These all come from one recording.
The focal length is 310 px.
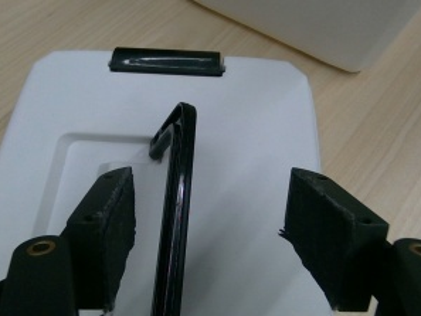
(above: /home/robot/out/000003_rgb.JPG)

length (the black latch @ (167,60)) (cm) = 6.9
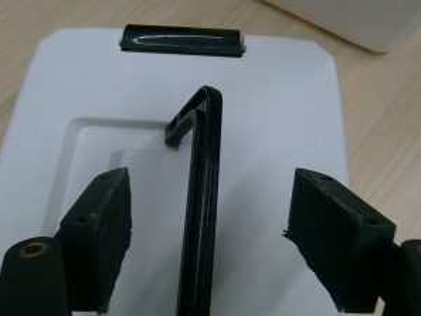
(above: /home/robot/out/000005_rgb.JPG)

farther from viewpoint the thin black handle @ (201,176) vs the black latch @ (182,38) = black latch
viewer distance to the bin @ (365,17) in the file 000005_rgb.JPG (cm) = 17.9
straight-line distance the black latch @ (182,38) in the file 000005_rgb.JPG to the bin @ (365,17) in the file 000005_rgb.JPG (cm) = 10.9
